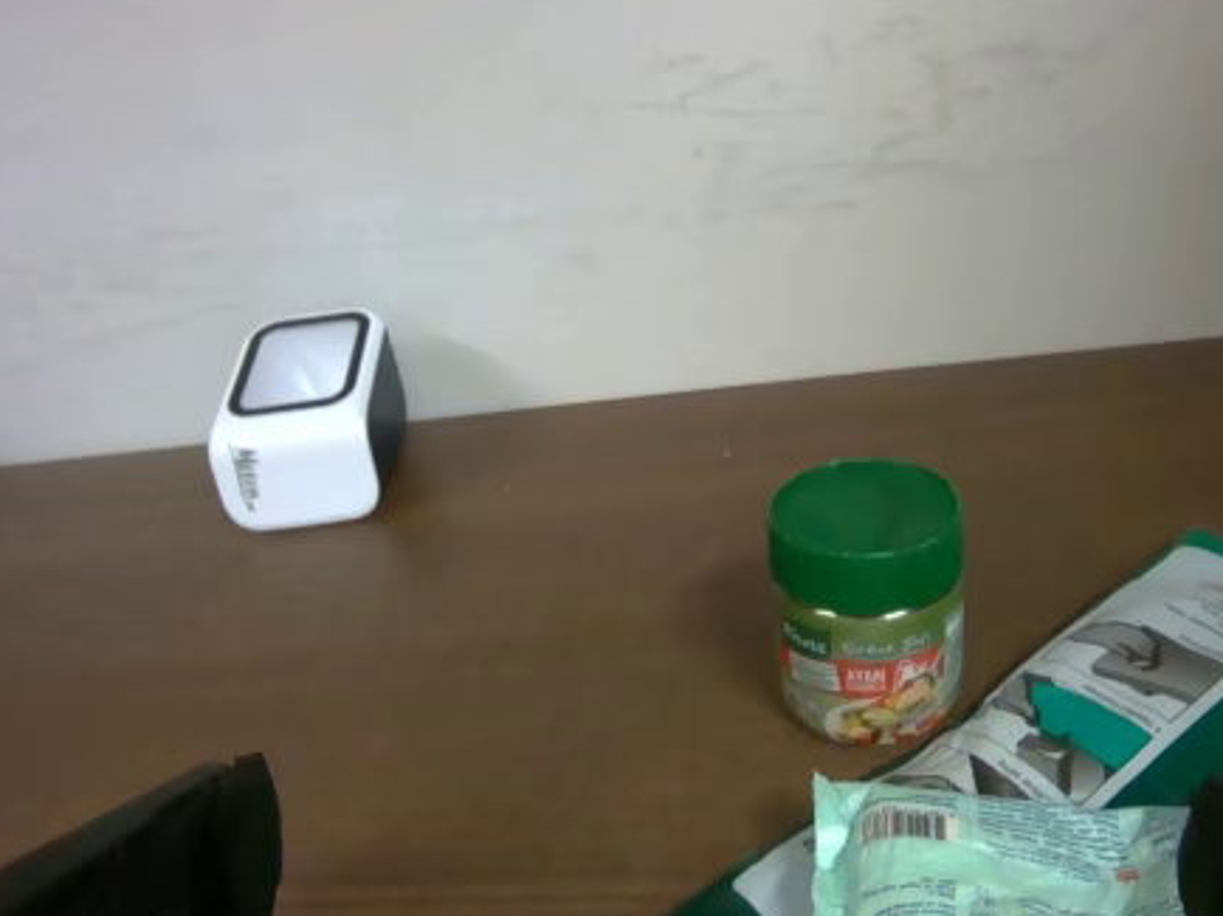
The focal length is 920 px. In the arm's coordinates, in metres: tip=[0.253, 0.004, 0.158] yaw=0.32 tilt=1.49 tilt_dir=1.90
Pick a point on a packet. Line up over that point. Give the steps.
Packet: pixel (990, 897)
Going straight down, the gripper lands: below the image
Gap right in the image ≈ 0.054 m
Gap up in the image ≈ 0.081 m
Image right, in the arm's axes = (cos(yaw), sin(yaw)) = (cos(0.32), sin(0.32)) = (0.949, 0.315)
Image up, in the arm's axes = (-sin(yaw), cos(yaw)) = (-0.315, 0.949)
Move = gap right × image right + gap up × image up = 0.054 × (0.949, 0.315) + 0.081 × (-0.315, 0.949) = (0.026, 0.094) m
Goal = tip + move = (0.253, 0.004) + (0.026, 0.094) = (0.279, 0.098) m
Distance to move = √(0.026² + 0.094²) = 0.098 m
Lined up already (within 0.02 m)? 0.098 ≥ 0.02, so no
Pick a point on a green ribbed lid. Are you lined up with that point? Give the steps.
Green ribbed lid: pixel (866, 517)
Going straight down, the gripper lands: below the image
Gap right in the image ≈ 0.042 m
Gap up in the image ≈ 0.193 m
Image right, in the arm's axes = (cos(yaw), sin(yaw)) = (cos(0.32), sin(0.32)) = (0.949, 0.315)
Image up, in the arm's axes = (-sin(yaw), cos(yaw)) = (-0.315, 0.949)
Move = gap right × image right + gap up × image up = 0.042 × (0.949, 0.315) + 0.193 × (-0.315, 0.949) = (-0.021, 0.196) m
Goal = tip + move = (0.253, 0.004) + (-0.021, 0.196) = (0.232, 0.200) m
Distance to move = √((-0.021)² + 0.196²) = 0.197 m
Lined up (within 0.02 m)? 0.197 ≥ 0.02, so no
